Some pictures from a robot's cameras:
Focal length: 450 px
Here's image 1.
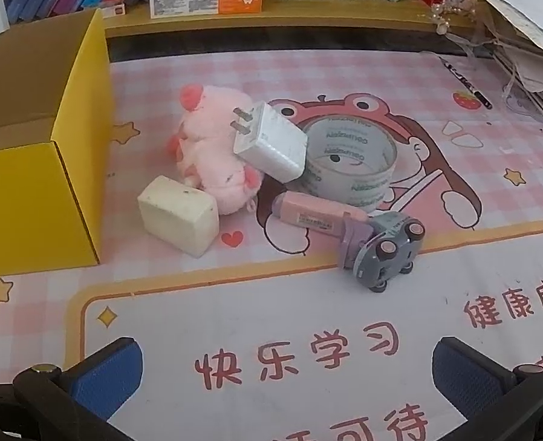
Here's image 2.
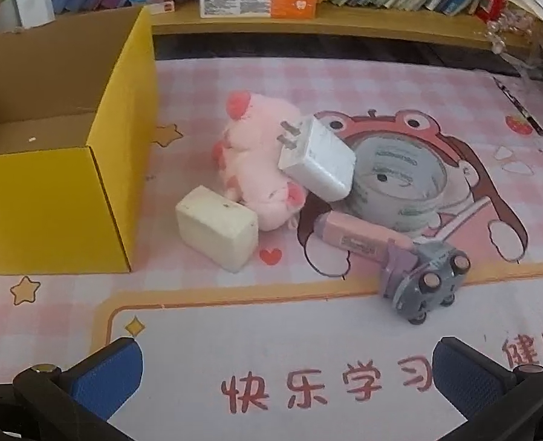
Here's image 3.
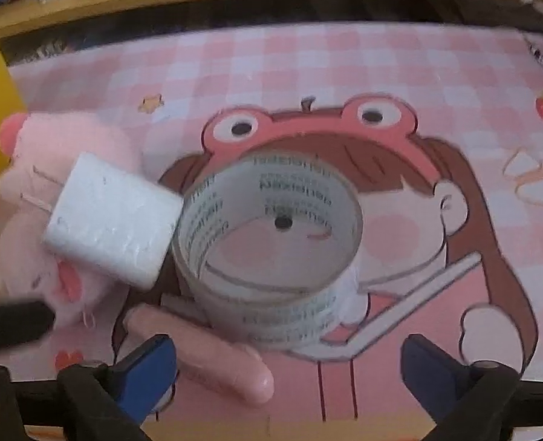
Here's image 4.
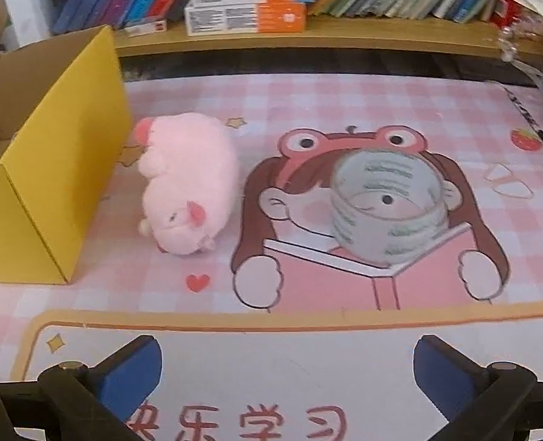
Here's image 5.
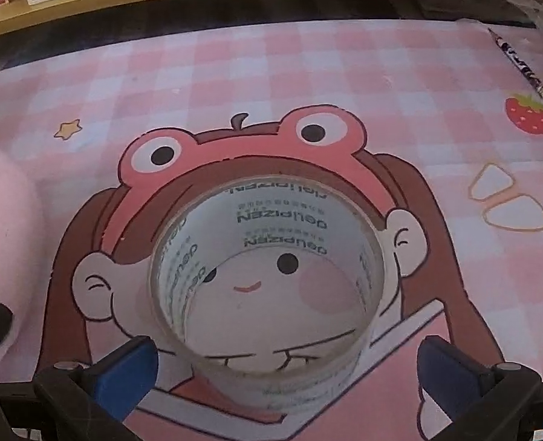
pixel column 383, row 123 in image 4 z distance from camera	44 cm.
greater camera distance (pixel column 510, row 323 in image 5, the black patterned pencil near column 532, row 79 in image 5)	The black patterned pencil near column 532, row 79 in image 5.
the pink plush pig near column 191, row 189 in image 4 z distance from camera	30 cm.
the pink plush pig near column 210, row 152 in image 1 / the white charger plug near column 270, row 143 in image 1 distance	5 cm.
